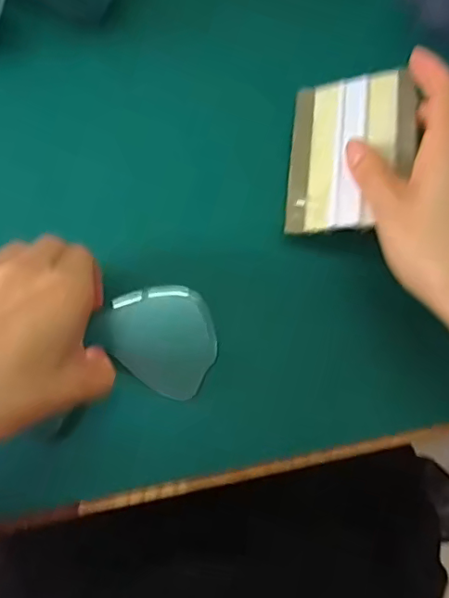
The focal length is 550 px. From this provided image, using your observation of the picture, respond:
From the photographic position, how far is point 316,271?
0.364 m

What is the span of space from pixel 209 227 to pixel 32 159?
0.171m

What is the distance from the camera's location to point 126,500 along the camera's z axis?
311 millimetres

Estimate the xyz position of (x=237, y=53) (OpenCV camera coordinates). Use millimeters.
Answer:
(12, -225, 500)

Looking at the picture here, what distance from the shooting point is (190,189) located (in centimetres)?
51.6

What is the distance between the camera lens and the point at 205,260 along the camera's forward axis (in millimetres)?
522

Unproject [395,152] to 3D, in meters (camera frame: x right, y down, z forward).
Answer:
(0.100, -0.086, 0.324)

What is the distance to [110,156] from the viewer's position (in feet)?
1.577

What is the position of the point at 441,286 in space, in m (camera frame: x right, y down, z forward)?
(0.105, -0.006, 0.270)

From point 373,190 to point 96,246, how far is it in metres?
0.263

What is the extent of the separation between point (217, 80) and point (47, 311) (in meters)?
0.332

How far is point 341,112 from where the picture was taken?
34.5 centimetres

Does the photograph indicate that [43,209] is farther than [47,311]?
Yes

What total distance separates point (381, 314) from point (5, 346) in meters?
0.228

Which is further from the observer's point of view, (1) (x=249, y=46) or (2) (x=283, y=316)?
(1) (x=249, y=46)

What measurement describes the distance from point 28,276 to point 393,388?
0.791ft

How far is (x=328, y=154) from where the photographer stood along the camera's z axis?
0.341 metres

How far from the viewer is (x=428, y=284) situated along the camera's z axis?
0.275m

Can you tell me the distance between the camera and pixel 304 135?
353mm

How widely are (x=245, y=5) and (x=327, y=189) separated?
0.837ft

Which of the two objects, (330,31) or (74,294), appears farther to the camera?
(330,31)

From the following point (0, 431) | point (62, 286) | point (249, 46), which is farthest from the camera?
point (249, 46)

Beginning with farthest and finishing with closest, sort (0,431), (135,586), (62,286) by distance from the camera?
(135,586)
(62,286)
(0,431)
